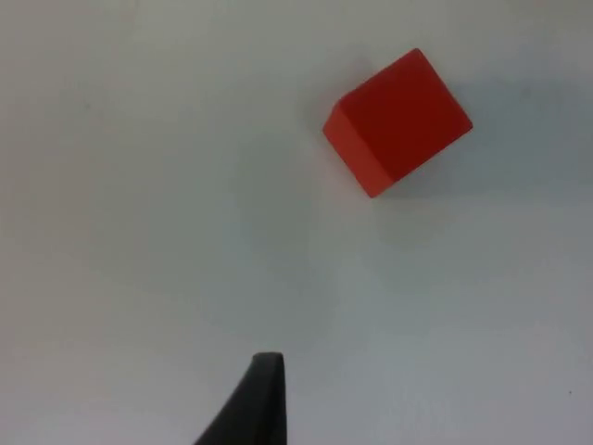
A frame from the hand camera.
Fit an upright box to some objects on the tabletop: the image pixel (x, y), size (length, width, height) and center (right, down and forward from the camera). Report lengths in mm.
red cube: [387, 127]; [53, 48, 47]; [49, -48, 299] mm

